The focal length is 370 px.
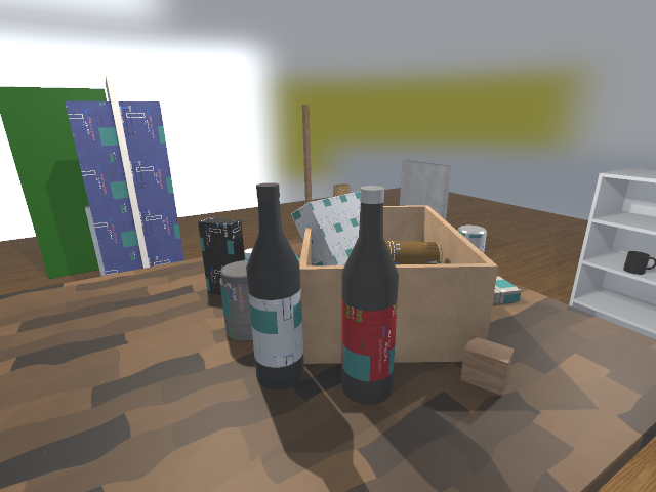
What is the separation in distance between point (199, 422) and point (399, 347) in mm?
315

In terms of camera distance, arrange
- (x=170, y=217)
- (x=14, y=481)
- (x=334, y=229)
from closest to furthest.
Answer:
(x=14, y=481)
(x=334, y=229)
(x=170, y=217)

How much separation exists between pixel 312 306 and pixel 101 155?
200.3 centimetres

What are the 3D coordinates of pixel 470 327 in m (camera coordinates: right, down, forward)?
(0.228, 0.130, 0.584)

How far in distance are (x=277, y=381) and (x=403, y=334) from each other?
0.210 m

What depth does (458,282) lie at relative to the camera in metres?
0.557

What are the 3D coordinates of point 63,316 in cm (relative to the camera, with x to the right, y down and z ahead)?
(-55.3, 14.7, 76.4)

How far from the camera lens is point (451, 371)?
1.909ft

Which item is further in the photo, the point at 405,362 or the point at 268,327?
the point at 405,362

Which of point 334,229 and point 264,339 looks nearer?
point 264,339

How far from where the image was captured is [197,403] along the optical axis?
525 mm

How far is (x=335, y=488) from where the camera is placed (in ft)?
1.317

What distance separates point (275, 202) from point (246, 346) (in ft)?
0.990

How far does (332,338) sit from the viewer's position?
1.934 feet

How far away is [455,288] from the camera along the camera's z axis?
561 millimetres

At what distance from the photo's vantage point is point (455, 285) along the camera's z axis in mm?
559

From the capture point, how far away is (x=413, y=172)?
2.597 m
